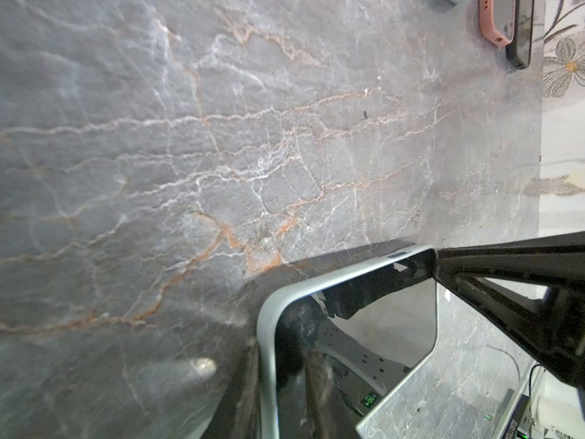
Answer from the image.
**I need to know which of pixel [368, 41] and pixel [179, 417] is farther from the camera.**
pixel [368, 41]

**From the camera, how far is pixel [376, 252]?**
151 mm

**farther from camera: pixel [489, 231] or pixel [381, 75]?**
pixel [489, 231]

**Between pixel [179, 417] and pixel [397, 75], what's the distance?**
196 mm

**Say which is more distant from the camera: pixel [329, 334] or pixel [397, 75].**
pixel [397, 75]

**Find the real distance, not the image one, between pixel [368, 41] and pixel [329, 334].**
146 mm

